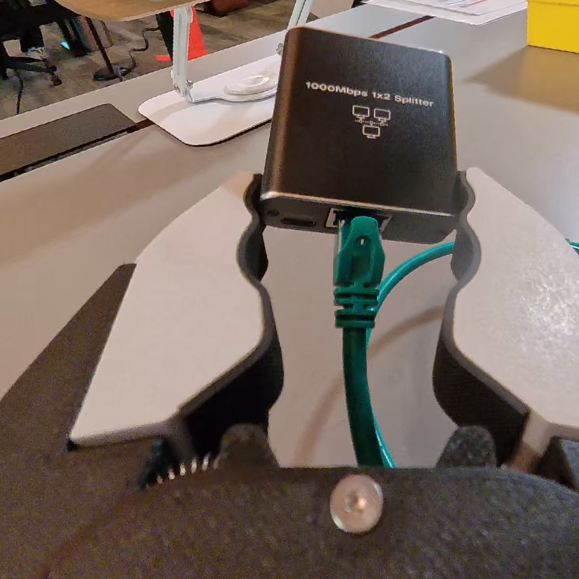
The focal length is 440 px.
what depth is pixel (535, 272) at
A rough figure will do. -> Pixel (535, 272) sits about 8 cm away.
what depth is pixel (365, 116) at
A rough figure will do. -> Pixel (365, 116) sits about 11 cm away.
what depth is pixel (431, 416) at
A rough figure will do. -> Pixel (431, 416) sits about 19 cm away.
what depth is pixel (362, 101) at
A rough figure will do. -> Pixel (362, 101) sits about 11 cm away.
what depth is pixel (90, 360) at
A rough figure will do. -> Pixel (90, 360) sits about 8 cm away.
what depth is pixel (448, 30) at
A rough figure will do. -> Pixel (448, 30) sits about 52 cm away.
